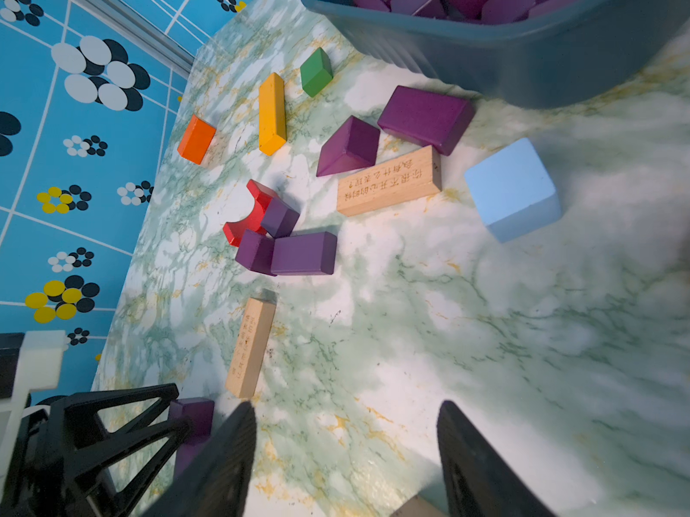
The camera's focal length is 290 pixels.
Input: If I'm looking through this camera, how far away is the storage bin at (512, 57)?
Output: Approximately 0.118 m
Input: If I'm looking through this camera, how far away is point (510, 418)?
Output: Approximately 0.135 m
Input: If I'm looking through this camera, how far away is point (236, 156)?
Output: Approximately 0.358 m
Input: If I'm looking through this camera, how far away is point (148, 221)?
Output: Approximately 0.522 m
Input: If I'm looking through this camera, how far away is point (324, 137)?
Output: Approximately 0.259 m
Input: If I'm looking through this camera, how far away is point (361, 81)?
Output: Approximately 0.248 m
